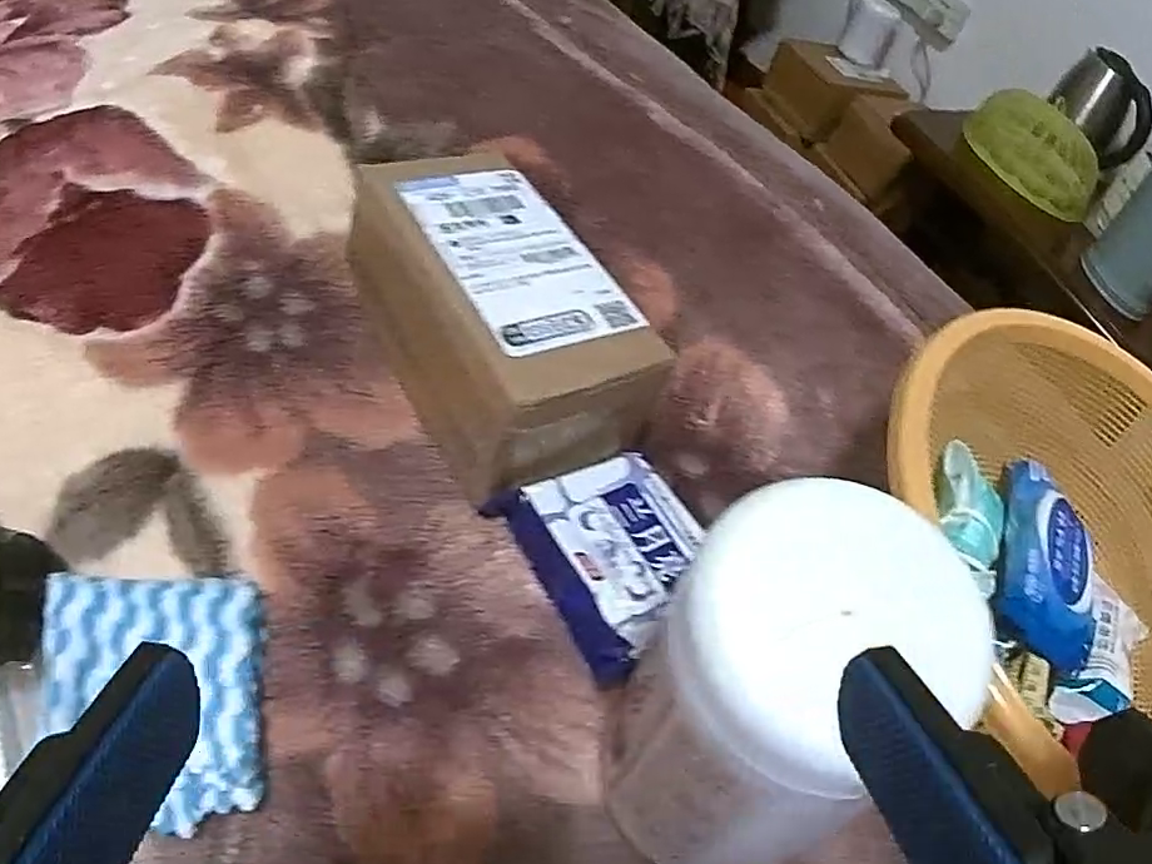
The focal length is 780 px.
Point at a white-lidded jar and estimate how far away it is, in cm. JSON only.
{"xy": [728, 766], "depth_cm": 19.4}
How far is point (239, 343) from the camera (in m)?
0.382
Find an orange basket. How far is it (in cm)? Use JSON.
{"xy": [1006, 382], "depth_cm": 36.0}
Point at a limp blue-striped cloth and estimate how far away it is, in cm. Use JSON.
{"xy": [94, 619], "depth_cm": 25.5}
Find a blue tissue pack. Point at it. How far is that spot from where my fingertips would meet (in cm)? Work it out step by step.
Where the fingertips would meet: pixel (526, 637), depth: about 13.1 cm
Blue tissue pack: pixel (609, 540), depth: about 33.9 cm
Ahead = object depth - fingertip depth = 33.9 - 13.1 = 20.8 cm
Right of the fingertips: about 3.6 cm
Down from the fingertips: about 1.1 cm
Distance = sqrt(ahead^2 + right^2 + down^2) = sqrt(20.8^2 + 3.6^2 + 1.1^2) = 21.1 cm
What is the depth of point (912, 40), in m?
1.355
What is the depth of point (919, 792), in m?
0.083
